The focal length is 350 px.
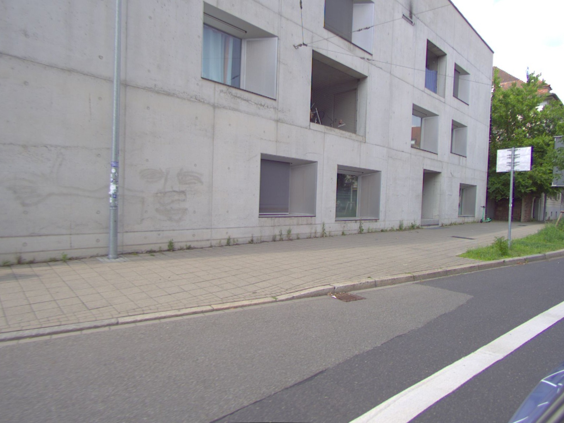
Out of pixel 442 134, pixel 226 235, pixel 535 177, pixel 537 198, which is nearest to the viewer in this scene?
pixel 226 235

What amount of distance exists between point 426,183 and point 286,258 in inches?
616

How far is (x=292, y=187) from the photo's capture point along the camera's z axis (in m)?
12.5

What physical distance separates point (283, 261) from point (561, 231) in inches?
584

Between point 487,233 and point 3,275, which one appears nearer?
point 3,275

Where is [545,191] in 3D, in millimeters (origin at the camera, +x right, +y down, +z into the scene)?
(23823, -1779, 32476)

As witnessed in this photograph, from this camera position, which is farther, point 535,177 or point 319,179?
point 535,177

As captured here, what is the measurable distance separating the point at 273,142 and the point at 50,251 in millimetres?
6708

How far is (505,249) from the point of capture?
34.9 feet

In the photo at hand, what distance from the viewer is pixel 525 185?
26354 mm

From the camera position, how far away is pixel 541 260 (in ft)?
34.9

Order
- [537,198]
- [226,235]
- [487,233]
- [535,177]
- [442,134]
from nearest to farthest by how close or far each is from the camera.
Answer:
[226,235]
[487,233]
[442,134]
[535,177]
[537,198]

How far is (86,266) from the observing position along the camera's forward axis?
21.7 feet

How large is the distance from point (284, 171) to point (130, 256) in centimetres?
594

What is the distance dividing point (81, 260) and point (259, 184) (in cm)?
536

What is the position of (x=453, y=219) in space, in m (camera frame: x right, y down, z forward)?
(10.49, 0.48, 21.84)

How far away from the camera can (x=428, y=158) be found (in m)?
19.0

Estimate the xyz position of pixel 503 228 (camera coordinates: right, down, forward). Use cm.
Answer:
(1237, 91, 1999)

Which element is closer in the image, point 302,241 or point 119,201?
point 119,201

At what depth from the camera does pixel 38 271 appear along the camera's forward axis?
608 cm

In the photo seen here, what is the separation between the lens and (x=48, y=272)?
6118 mm

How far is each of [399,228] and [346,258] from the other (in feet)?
30.6

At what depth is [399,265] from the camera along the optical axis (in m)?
8.20
